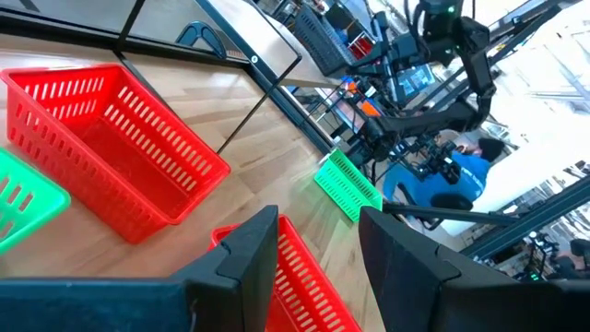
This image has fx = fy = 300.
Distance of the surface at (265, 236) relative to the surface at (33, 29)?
Approx. 39.1 cm
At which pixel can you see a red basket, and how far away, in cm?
(309, 276), 30.8 cm
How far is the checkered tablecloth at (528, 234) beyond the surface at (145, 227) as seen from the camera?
No checkered tablecloth in view
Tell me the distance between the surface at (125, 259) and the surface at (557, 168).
Approx. 381.3 cm
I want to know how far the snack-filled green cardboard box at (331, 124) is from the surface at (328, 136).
No snack-filled green cardboard box visible
